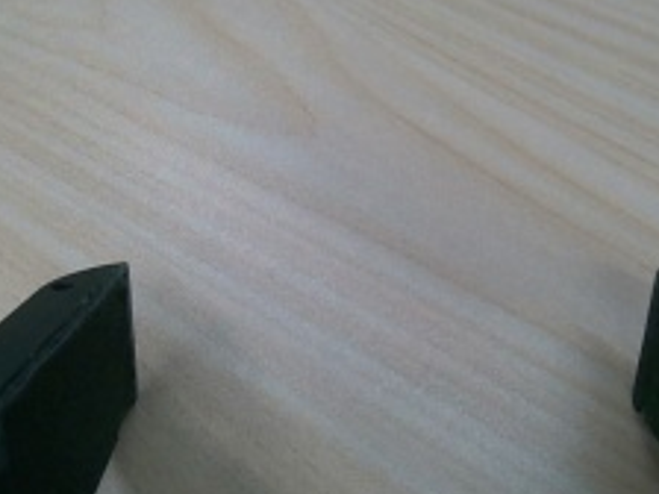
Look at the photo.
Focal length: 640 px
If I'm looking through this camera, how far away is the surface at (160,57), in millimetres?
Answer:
139 millimetres
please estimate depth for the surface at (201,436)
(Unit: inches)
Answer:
3.9 inches
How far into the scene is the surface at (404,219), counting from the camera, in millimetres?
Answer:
119 millimetres
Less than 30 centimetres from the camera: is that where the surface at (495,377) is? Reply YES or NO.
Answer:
YES
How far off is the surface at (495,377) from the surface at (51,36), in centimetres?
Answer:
11.8 centimetres
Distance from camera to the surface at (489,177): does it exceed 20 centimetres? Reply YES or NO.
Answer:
NO
